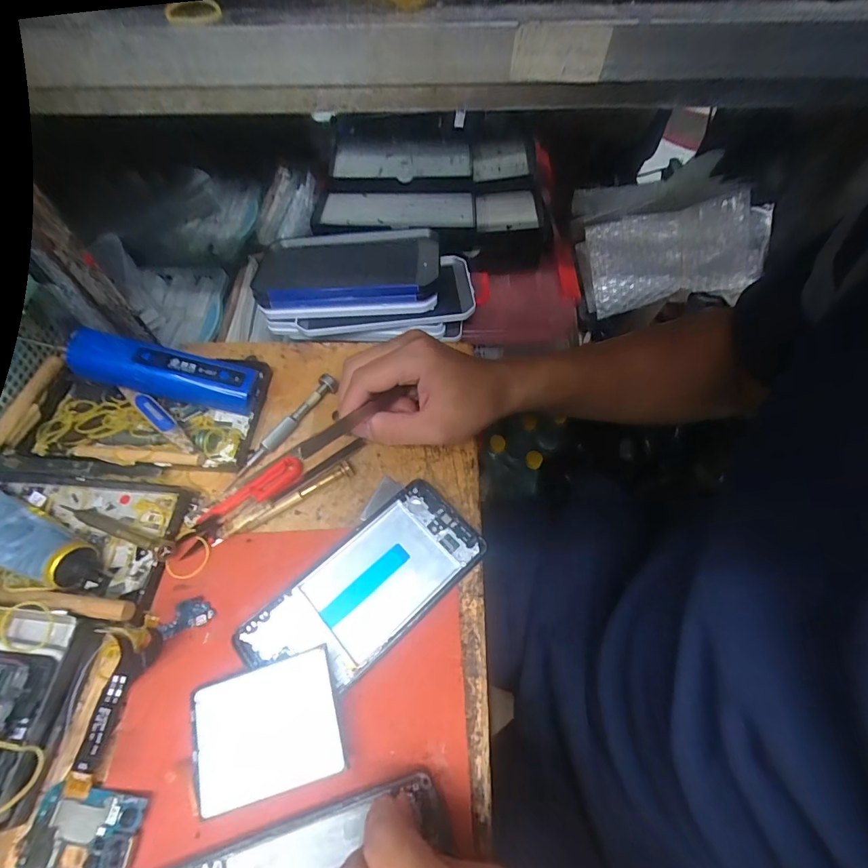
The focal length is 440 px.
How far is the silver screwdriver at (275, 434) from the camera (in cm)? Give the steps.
Edge pixels: (336, 379), (226, 490)
Real size parallel to the image plane ≈ 12.6 cm
Apparent size = sqrt((336 - 226)^2 + (490 - 379)^2) = 156 px
Distance from the camera = focal length * real size / apparent size = 440 * 12.6 / 156 = 35.5 cm
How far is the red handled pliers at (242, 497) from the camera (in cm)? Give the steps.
Edge pixels: (171, 555), (303, 461)
Real size parallel to the image plane ≈ 12.1 cm
Apparent size = sqrt((303 - 171)^2 + (555 - 461)^2) = 162 px
Distance from the camera = focal length * real size / apparent size = 440 * 12.1 / 162 = 32.9 cm
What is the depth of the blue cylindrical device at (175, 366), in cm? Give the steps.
Edge pixels: (65, 351), (258, 392)
Real size parallel to the image plane ≈ 15.8 cm
Apparent size = sqrt((258 - 65)^2 + (392 - 351)^2) = 197 px
Distance from the camera = focal length * real size / apparent size = 440 * 15.8 / 197 = 35.3 cm
